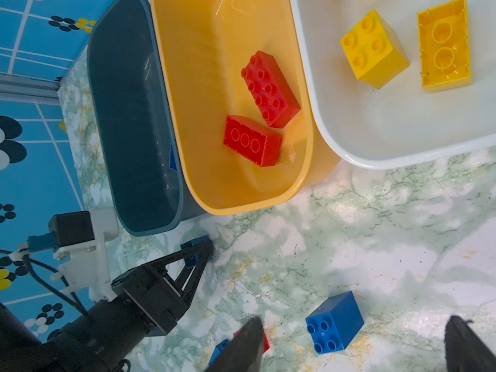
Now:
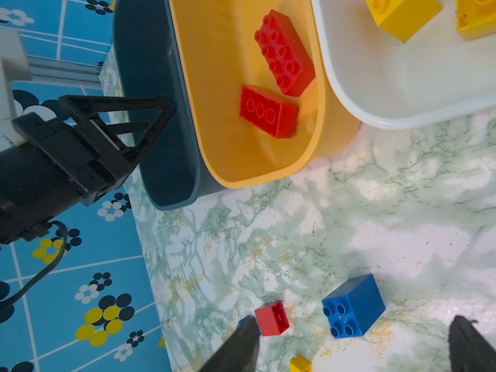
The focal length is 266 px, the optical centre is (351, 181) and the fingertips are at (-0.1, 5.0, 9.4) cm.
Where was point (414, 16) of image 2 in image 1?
[386, 71]
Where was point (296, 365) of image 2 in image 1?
out of view
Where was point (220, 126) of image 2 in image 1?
[204, 153]
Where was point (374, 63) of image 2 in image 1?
[353, 105]
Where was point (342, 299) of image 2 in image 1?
[325, 316]
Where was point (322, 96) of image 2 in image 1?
[310, 135]
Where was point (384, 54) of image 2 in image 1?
[361, 98]
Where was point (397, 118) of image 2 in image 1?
[377, 160]
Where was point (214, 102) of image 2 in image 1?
[198, 130]
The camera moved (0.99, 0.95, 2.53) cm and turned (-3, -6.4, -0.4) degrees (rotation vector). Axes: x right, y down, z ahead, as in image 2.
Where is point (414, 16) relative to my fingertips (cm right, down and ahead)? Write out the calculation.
Match in image 1: (386, 71)
Lens distortion: small
Without the rotation = (386, 71) rotated by (3, 6.4, 0.4) degrees = (419, 52)
Disparity in y = 52 − 16 = 36 px
Pixels from centre = 52 − 181 = -129 px
Depth = (focal length × move down − pixels from centre × move ahead) / disparity = (266 × 0.95 − (-129) × 2.53) / 36 = (252.7 − (-326.37)) / 36 = 579.07 / 36 = 16.1 cm
Right of the camera ≈ 3.7 cm
Down from the camera ≈ -9.4 cm
From the fingertips = (right, down, depth) − fingertips = (3.7, -9.4, 16.1) − (-0.1, 5.0, 9.4) = (3.8, -14.4, 6.7) cm
Would closing now pinch that exact spot? no
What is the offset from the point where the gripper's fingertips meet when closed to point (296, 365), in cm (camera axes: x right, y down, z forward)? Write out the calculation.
Match in image 1: out of view, so can't triangulate
Estimated depth ≈ 30.0 cm
Right of the camera ≈ -6.4 cm
Down from the camera ≈ 19.6 cm
From the fingertips = (right, down, depth) − fingertips = (-6.4, 19.6, 30.0) − (-0.1, 5.0, 9.4) = (-6.3, 14.6, 20.6) cm
Would closing now pinch that exact spot? no
